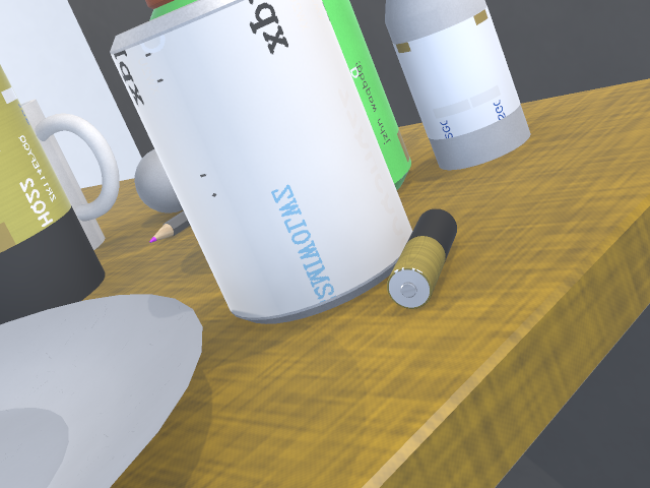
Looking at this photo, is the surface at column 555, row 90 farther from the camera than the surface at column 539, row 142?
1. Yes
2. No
1
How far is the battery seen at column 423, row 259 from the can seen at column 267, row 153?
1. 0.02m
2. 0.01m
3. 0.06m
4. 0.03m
3
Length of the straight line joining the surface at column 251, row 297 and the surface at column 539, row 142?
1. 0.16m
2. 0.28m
1
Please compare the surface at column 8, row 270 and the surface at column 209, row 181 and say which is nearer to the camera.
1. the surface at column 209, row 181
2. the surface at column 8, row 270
1
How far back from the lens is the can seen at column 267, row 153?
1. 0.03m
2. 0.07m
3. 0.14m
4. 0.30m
4
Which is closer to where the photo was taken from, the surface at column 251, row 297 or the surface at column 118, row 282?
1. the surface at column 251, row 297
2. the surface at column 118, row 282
1
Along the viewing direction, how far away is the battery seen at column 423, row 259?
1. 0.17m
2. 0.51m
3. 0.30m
3
